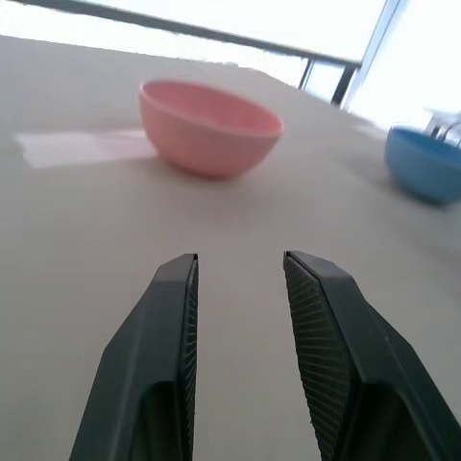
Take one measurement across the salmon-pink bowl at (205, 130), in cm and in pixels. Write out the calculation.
Physical span ~ 12.6 cm
Edges: (140, 109), (269, 152)
Span in the image = sqrt((269 - 140)**2 + (152 - 109)**2) = 136 px
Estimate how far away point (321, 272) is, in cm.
8.0
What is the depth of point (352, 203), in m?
0.423
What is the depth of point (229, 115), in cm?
43.9
